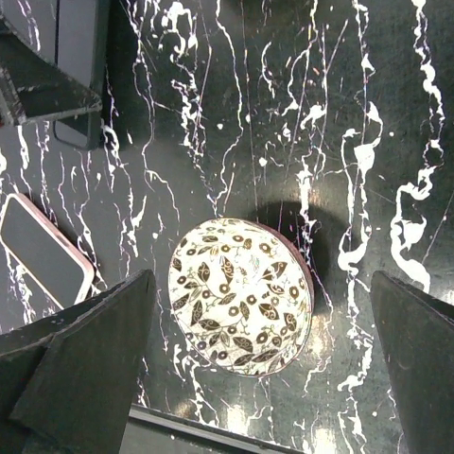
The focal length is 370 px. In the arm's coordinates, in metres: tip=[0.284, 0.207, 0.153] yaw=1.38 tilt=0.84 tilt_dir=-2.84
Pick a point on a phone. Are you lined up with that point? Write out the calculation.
Phone: at (53, 262)
Going straight down, the gripper lands at: (353, 230)
Offset right in the image ≈ -0.337 m
Offset up in the image ≈ -0.055 m
Image right, in the arm's axes = (cos(yaw), sin(yaw)) = (cos(1.38), sin(1.38)) = (0.190, 0.982)
Image up, in the arm's axes = (-sin(yaw), cos(yaw)) = (-0.982, 0.190)
Move = offset right × image right + offset up × image up = -0.337 × (0.190, 0.982) + (-0.055) × (-0.982, 0.190) = (-0.010, -0.341) m
Goal = tip + move = (0.284, 0.207) + (-0.010, -0.341) = (0.274, -0.134) m
Distance to move = √((-0.010)² + (-0.341)²) = 0.341 m
Lined up (within 0.02 m)? 0.341 ≥ 0.02, so no
